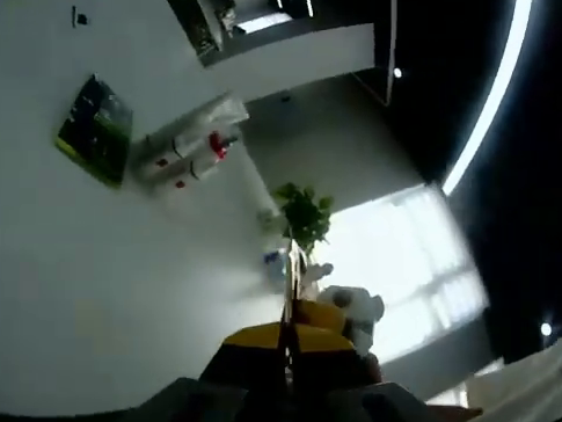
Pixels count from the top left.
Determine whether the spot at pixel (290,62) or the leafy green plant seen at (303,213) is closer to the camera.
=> the leafy green plant seen at (303,213)
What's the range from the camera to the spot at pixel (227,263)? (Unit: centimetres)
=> approx. 58.3cm
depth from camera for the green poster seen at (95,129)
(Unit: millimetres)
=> approx. 237mm
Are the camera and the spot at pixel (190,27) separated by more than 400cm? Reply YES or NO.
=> NO
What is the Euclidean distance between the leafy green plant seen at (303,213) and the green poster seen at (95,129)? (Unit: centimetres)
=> approx. 104.0cm
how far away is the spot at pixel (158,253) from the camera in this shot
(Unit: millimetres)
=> approx. 323mm
